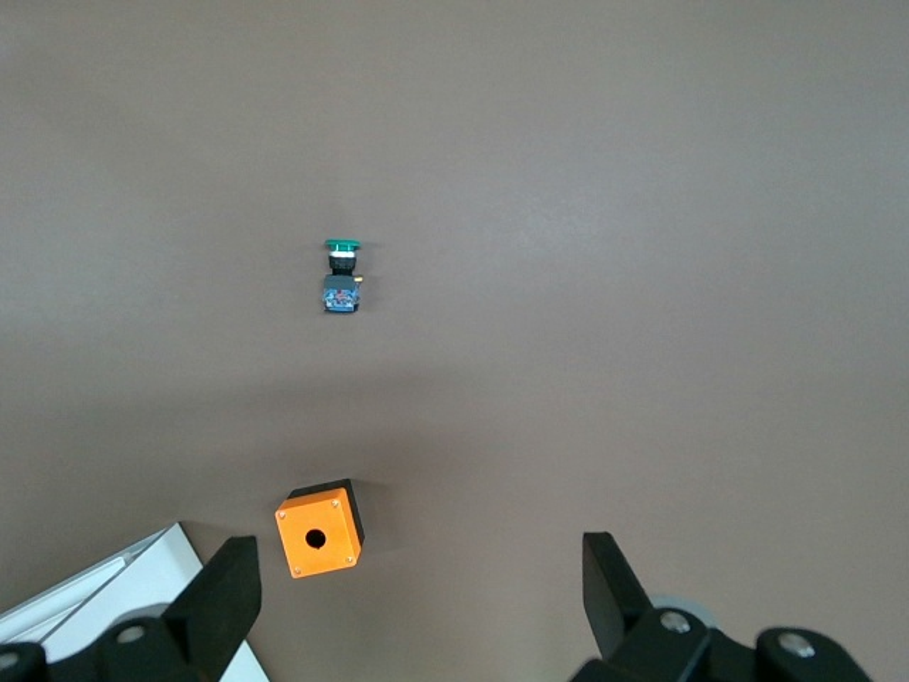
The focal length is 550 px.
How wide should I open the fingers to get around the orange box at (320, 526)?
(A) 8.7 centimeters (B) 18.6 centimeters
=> A
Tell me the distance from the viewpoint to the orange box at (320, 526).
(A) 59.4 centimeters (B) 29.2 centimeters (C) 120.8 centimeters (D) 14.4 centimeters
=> A
